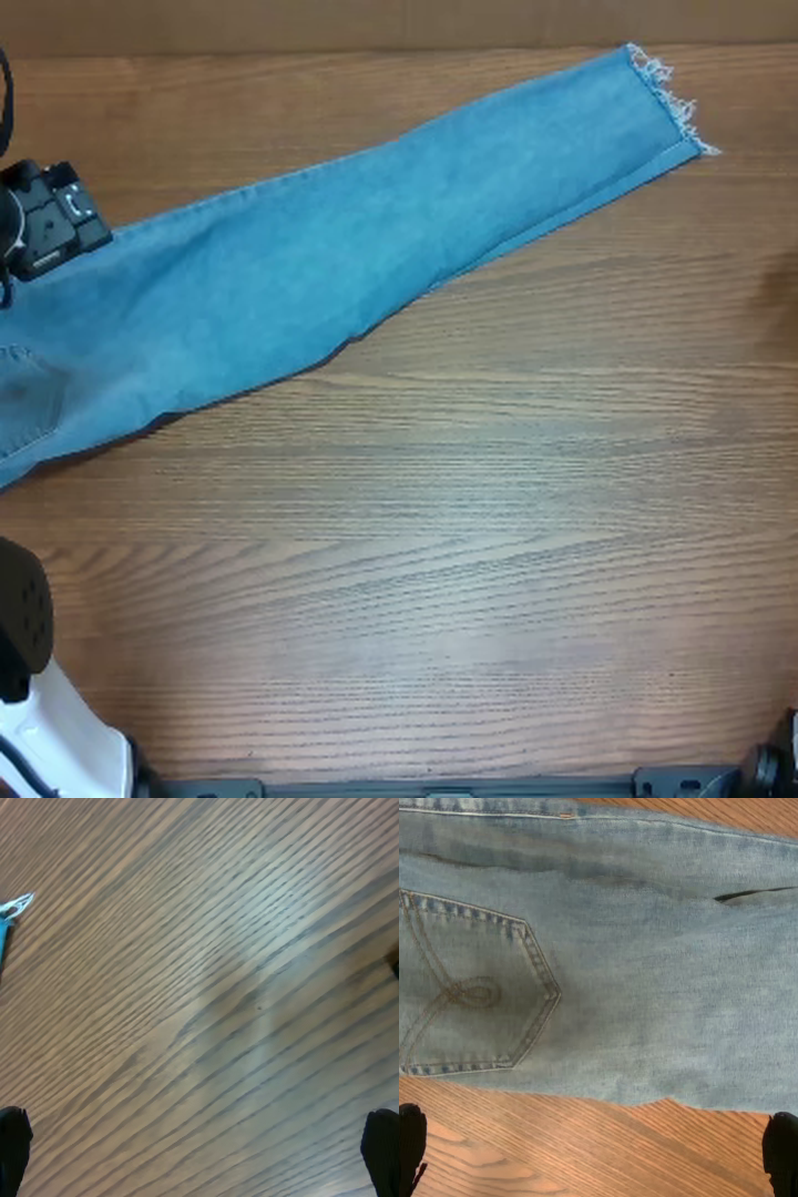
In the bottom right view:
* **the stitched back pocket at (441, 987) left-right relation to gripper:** left
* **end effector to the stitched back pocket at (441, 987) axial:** 0.151 m
